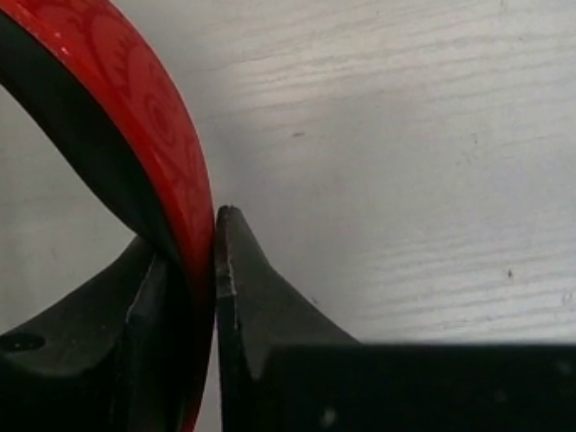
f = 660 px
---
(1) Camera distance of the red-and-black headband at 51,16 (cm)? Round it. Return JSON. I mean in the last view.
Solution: {"answer_cm": 9}
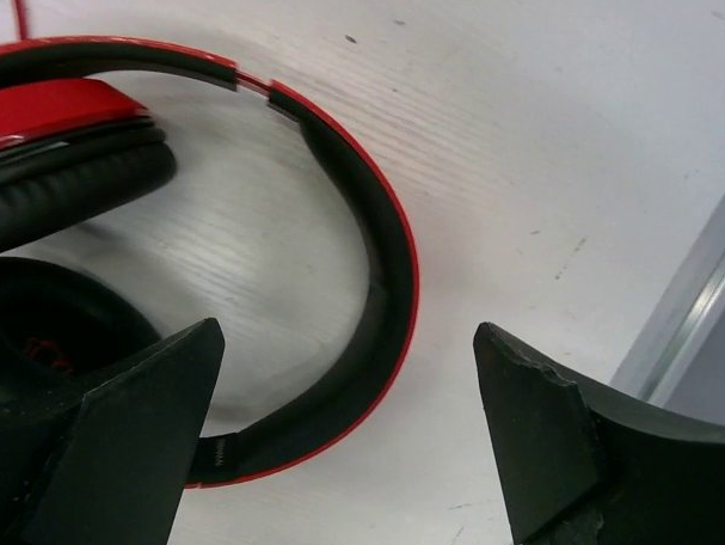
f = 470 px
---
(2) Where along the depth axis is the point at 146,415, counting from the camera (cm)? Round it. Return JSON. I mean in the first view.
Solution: {"answer_cm": 9}
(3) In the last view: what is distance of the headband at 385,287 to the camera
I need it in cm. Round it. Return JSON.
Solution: {"answer_cm": 21}
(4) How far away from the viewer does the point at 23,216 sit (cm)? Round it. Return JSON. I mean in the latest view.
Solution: {"answer_cm": 14}
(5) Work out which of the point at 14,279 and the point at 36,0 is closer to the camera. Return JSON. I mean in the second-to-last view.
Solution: {"answer": "point at 36,0"}
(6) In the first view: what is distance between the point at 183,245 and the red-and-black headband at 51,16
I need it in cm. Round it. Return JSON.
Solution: {"answer_cm": 4}
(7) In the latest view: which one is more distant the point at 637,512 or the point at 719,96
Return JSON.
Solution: {"answer": "point at 719,96"}
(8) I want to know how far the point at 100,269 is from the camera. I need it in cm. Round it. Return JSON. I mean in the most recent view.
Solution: {"answer_cm": 21}
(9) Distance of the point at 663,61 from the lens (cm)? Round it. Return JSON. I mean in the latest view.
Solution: {"answer_cm": 21}
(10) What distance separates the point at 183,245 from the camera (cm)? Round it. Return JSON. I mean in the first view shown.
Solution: {"answer_cm": 11}
